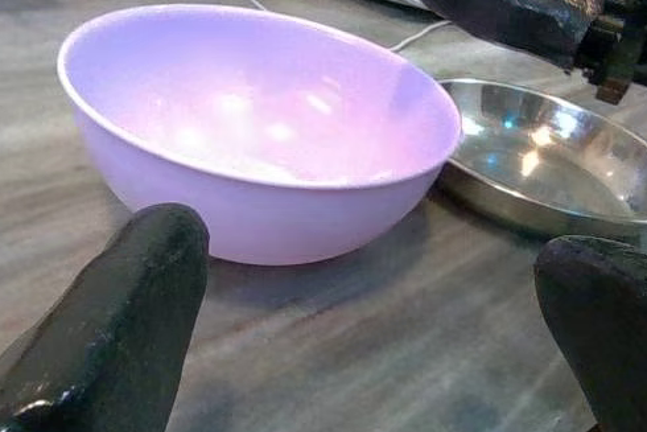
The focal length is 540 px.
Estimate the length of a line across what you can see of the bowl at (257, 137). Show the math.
Physical span ≈ 12.6 cm
Edge pixels: (60, 81), (429, 187)
Span in pixels = sqrt((429 - 60)^2 + (187 - 81)^2) = 384 px
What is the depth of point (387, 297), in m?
0.214
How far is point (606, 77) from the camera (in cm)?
20.0
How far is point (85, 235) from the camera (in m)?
0.204
